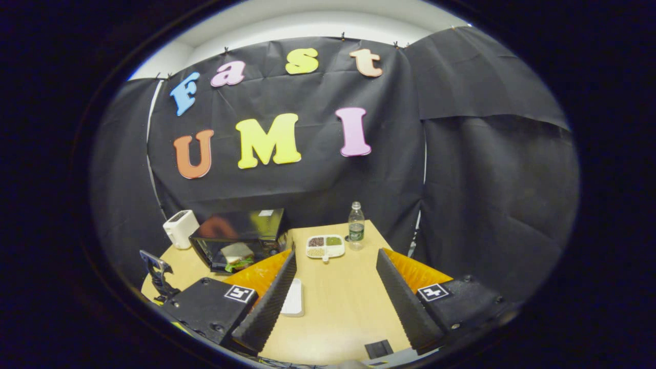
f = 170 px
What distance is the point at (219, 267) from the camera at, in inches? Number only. 17
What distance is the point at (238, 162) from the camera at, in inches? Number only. 31
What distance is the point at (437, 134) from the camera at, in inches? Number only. 27
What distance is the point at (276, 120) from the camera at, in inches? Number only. 30
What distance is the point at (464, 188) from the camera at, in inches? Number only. 23
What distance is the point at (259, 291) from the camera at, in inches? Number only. 3
